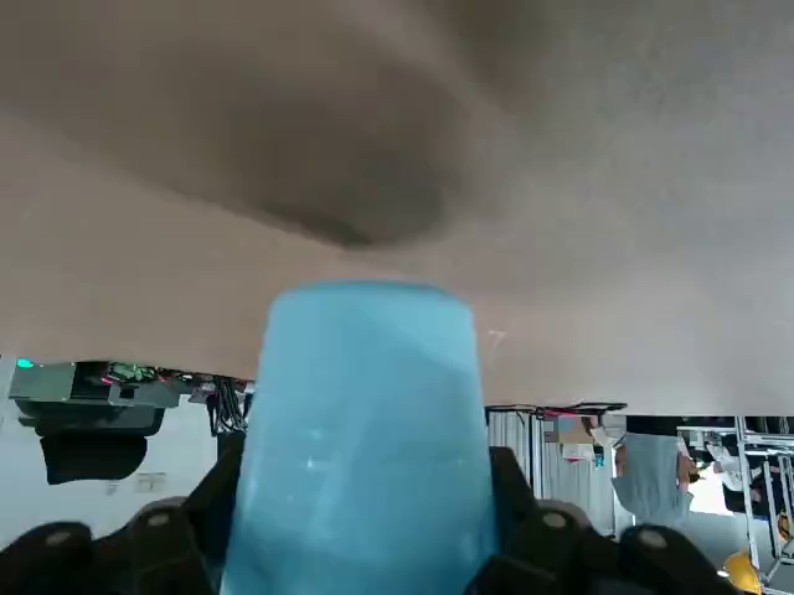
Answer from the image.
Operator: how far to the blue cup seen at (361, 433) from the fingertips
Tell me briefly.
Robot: roughly 5.8 centimetres
